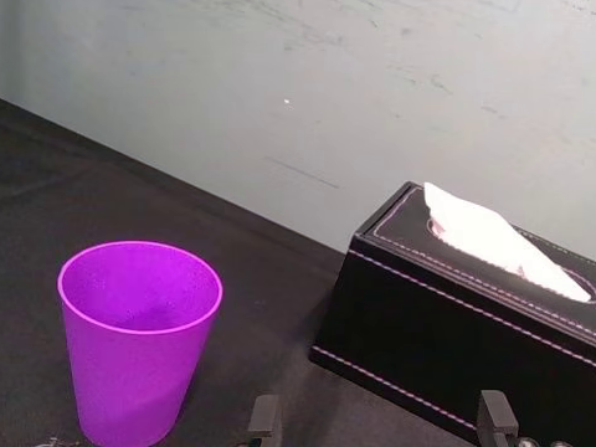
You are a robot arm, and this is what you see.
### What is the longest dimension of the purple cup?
Estimated 0.09 meters.

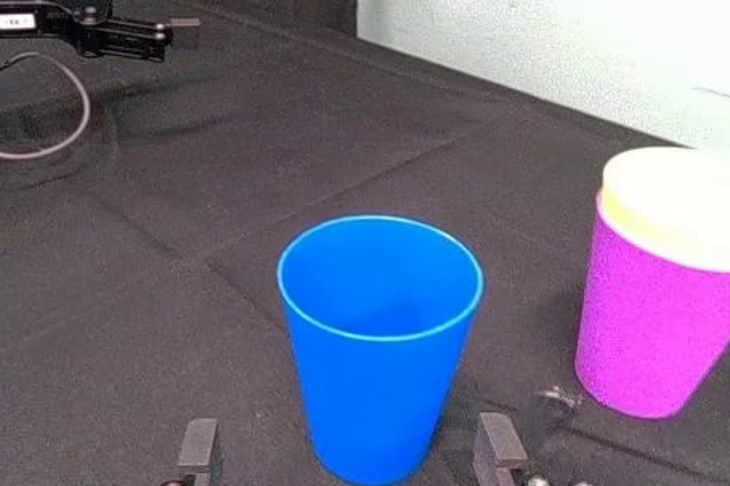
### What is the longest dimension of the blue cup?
Estimated 0.09 meters.

